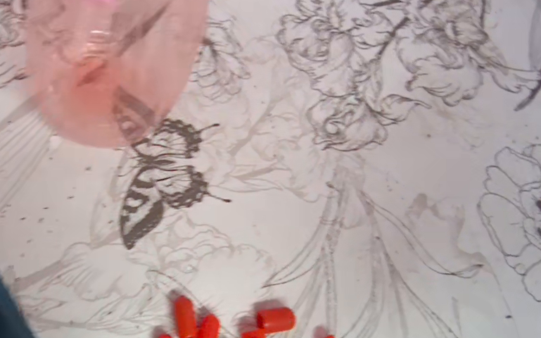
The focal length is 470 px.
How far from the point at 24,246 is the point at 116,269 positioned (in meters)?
0.05

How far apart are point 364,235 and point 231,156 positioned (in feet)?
0.29

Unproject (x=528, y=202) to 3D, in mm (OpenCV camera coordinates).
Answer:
(152, 23, 371)

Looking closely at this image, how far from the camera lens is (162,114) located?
238 mm

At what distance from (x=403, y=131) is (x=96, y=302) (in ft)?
0.74

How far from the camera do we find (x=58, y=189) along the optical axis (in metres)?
0.23

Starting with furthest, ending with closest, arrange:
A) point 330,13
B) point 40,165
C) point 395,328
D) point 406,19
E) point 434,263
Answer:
point 406,19
point 330,13
point 434,263
point 395,328
point 40,165

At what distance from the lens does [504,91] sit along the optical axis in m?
0.41

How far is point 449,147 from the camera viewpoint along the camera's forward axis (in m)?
0.36

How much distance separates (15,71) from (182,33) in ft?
0.36

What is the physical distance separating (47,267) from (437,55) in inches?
11.98

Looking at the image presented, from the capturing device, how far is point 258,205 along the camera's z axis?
280 mm

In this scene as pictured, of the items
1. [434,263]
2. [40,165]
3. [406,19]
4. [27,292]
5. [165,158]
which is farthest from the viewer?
[406,19]

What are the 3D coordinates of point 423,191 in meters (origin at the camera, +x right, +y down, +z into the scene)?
(0.086, 0.014, 0.337)

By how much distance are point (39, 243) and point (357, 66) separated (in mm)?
238

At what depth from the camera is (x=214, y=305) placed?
0.802 feet

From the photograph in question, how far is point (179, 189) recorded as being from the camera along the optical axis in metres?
0.26

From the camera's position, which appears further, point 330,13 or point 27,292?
point 330,13

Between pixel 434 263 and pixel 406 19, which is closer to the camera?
pixel 434 263

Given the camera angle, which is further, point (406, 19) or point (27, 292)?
point (406, 19)

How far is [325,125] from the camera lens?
325mm

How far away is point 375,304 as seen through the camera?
28.9cm

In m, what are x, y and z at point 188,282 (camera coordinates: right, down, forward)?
(-0.042, 0.055, 0.243)
